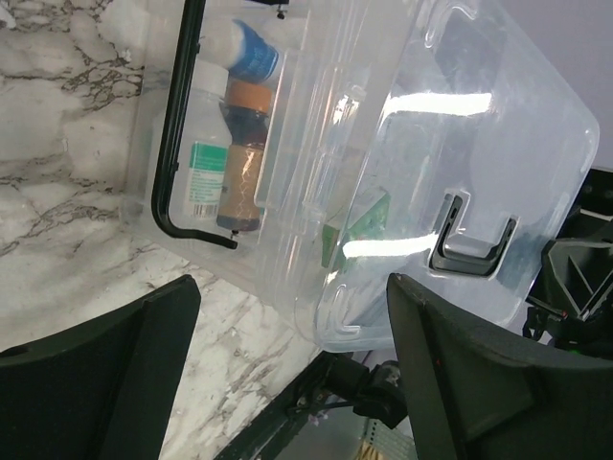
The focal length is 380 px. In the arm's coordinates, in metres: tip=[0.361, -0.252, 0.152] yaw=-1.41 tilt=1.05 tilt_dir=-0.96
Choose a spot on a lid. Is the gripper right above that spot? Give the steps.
Lid: pixel (209, 76)
Where the gripper would land: (280, 277)
Offset right in the image ~ 0.060 m, after correcting for the viewing angle (in raw pixels, the point is left of the landing spot)
Offset up in the image ~ 0.066 m
Image right, in the arm's axes = (cos(yaw), sin(yaw)) = (cos(-1.41), sin(-1.41)) = (0.160, -0.987)
Image up, in the arm's axes = (-sin(yaw), cos(yaw)) = (0.987, 0.160)
Move = offset right * image right + offset up * image up = 0.060 * (0.160, -0.987) + 0.066 * (0.987, 0.160) = (0.075, -0.049) m
Goal = tip + move = (0.361, -0.252) + (0.075, -0.049) = (0.436, -0.301) m
Distance to move = sqrt(0.075**2 + (-0.049)**2) = 0.090 m
Lined up (within 0.02 m)? 0.090 >= 0.02, so no
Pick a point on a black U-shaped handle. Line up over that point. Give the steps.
Black U-shaped handle: pixel (443, 261)
Where the gripper would land: (280, 277)
Offset right in the image ~ 0.082 m
Offset up in the image ~ -0.020 m, after correcting for the viewing angle (in raw pixels, the point is above the landing spot)
Image right, in the arm's axes = (cos(yaw), sin(yaw)) = (cos(-1.41), sin(-1.41)) = (0.160, -0.987)
Image up, in the arm's axes = (-sin(yaw), cos(yaw)) = (0.987, 0.160)
Move = offset right * image right + offset up * image up = 0.082 * (0.160, -0.987) + (-0.020) * (0.987, 0.160) = (-0.007, -0.084) m
Goal = tip + move = (0.361, -0.252) + (-0.007, -0.084) = (0.354, -0.336) m
Distance to move = sqrt((-0.007)**2 + (-0.084)**2) = 0.084 m
Lined up before the move (within 0.02 m)? 0.084 >= 0.02, so no
